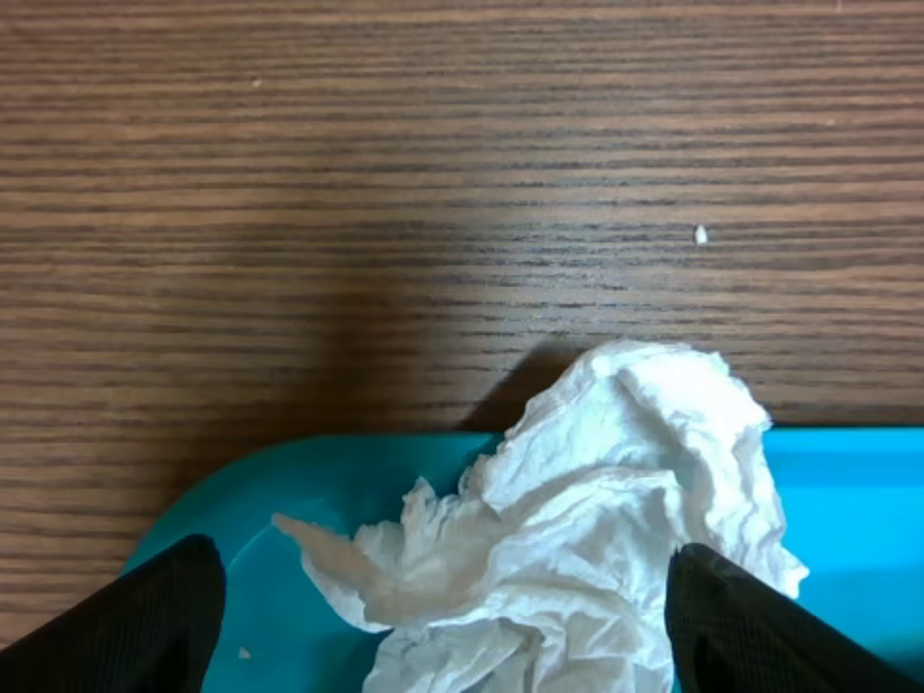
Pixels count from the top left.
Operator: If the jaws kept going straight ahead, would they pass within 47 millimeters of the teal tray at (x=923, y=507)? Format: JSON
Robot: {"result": false}
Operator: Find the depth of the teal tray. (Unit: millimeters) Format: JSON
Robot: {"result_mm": 129}
